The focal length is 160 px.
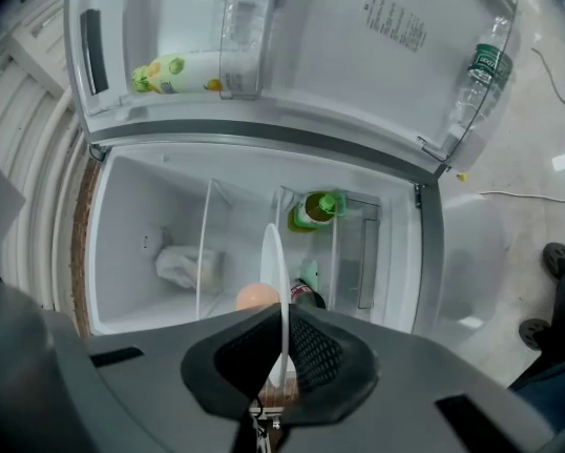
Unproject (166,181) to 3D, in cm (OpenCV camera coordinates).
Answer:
(-37.7, -14.7, 44.7)

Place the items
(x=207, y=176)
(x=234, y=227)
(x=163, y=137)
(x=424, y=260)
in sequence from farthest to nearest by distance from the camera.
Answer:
1. (x=234, y=227)
2. (x=207, y=176)
3. (x=424, y=260)
4. (x=163, y=137)

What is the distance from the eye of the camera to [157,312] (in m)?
0.377

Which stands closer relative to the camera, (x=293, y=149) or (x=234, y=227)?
(x=293, y=149)

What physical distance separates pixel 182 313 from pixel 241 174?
1.480ft

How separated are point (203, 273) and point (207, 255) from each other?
6.4 centimetres

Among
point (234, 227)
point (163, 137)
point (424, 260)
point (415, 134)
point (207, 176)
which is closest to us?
point (415, 134)

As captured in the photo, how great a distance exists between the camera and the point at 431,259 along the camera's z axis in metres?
0.288

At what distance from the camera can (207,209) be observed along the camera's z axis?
16.65 inches

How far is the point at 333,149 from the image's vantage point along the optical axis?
0.246 metres

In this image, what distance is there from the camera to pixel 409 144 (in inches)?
8.58

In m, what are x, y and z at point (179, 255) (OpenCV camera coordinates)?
(-0.348, 0.097, 0.480)

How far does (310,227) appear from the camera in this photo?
0.555 metres

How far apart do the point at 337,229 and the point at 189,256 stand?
19.34 inches

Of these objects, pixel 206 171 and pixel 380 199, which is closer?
pixel 206 171

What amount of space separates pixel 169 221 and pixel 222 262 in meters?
0.273

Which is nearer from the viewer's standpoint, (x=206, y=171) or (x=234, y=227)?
(x=206, y=171)

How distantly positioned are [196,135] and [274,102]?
0.144 meters

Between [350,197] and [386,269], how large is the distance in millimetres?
236

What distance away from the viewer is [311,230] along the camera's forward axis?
0.603 metres

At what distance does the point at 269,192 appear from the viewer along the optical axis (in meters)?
0.515

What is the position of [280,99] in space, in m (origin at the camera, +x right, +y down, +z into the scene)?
(-0.004, -0.171, 0.182)

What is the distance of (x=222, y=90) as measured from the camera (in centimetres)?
14.0
